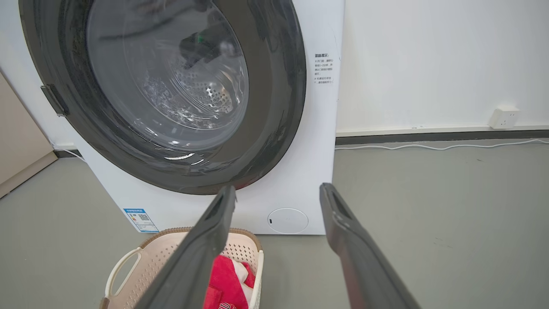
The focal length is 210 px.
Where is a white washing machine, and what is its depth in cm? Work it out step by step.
Position in the image: (191, 83)
Endpoints: (65, 117), (335, 117)
Size in the image = 335 − 65 = 270 px
True size ≈ 53.4 cm
Depth = focal length × true size ÷ size in the image = 210 × 53.4 ÷ 270 = 41.5 cm
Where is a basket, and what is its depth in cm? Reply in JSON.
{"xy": [242, 250], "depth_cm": 52.3}
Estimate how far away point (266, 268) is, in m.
0.549
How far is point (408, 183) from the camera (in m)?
0.719
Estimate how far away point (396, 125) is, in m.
0.901
